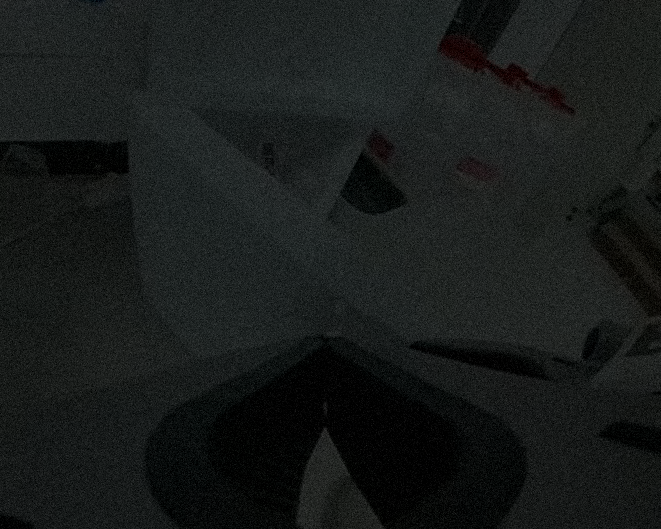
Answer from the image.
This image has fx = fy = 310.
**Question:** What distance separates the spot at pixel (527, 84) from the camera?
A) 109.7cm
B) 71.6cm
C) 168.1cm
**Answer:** B

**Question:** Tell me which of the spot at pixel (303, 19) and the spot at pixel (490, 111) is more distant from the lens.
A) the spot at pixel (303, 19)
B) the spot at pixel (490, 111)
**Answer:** B

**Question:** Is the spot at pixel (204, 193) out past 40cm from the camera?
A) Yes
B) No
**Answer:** B

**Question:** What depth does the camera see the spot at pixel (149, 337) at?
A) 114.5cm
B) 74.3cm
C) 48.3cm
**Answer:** C

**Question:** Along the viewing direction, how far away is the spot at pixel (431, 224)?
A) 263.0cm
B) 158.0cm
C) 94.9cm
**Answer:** C

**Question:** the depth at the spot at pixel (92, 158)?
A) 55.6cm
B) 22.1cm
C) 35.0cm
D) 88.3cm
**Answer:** A

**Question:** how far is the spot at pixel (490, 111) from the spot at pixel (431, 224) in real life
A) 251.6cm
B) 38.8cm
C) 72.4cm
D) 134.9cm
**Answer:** B

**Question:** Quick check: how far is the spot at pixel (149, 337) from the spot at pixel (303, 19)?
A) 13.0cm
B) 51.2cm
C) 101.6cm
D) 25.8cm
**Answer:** B

